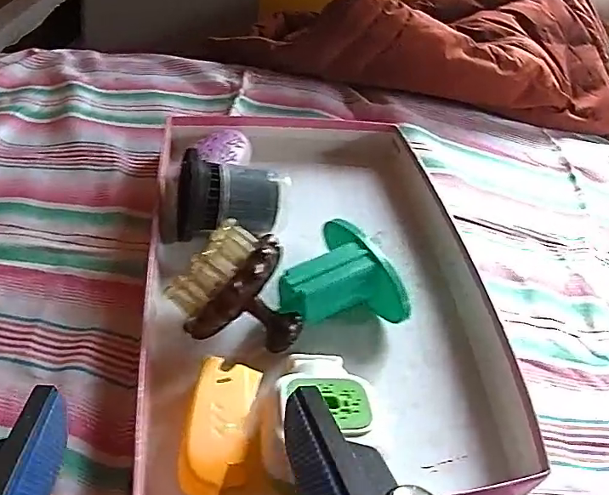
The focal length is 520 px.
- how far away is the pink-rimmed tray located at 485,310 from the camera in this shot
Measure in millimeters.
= 291
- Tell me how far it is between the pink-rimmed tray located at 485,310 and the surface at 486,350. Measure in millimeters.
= 23
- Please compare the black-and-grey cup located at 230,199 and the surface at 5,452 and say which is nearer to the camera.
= surface at 5,452
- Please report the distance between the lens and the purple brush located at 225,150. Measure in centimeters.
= 36.4
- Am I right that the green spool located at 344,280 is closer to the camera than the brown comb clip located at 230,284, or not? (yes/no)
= No.
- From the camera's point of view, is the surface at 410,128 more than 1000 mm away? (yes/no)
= No.
